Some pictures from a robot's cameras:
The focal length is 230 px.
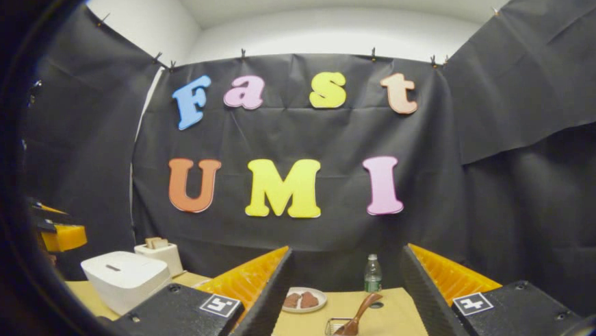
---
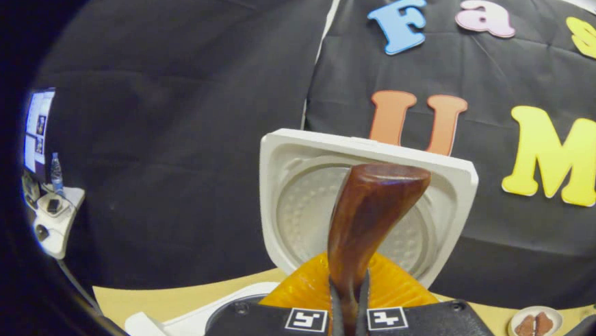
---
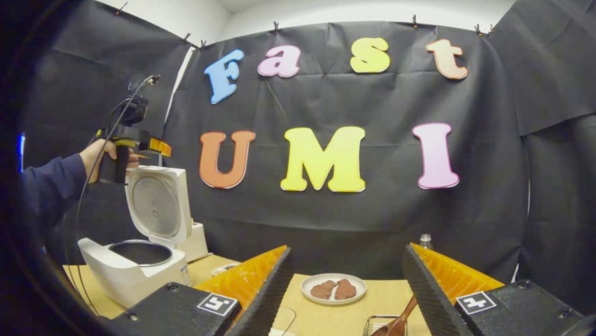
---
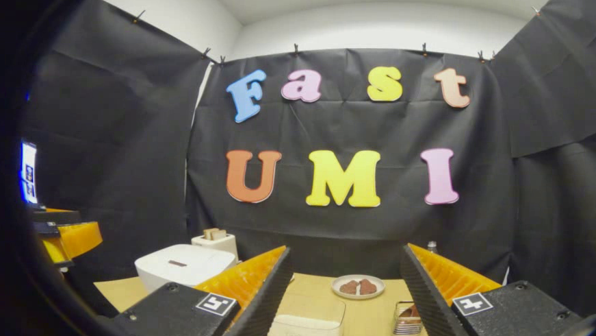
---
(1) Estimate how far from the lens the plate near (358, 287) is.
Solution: That's 70.2 cm.
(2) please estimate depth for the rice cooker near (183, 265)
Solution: Roughly 45.7 cm from the viewpoint.
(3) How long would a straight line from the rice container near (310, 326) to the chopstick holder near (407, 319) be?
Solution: About 26.7 cm apart.
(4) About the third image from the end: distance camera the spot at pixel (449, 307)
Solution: It's 5.4 cm away.
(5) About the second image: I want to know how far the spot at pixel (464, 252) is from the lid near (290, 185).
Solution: 59.5 cm or so.
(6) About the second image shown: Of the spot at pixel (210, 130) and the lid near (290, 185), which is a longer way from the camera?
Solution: The more distant is the spot at pixel (210, 130).
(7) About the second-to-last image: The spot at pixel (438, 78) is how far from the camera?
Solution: It's 78.4 cm away.
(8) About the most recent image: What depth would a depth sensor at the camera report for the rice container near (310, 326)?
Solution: Depth: 45.8 cm.
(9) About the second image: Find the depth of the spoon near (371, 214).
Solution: Approximately 7.8 cm.
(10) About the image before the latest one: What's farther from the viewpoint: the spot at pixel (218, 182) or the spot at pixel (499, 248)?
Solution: The farther one is the spot at pixel (218, 182).
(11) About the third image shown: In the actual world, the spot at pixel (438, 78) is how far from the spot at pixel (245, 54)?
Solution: It's about 107.0 cm.
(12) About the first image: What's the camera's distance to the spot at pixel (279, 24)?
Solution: Somewhere near 191.0 cm.
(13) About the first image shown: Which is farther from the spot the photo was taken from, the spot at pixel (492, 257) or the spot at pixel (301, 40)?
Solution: The spot at pixel (301, 40) lies farther out.
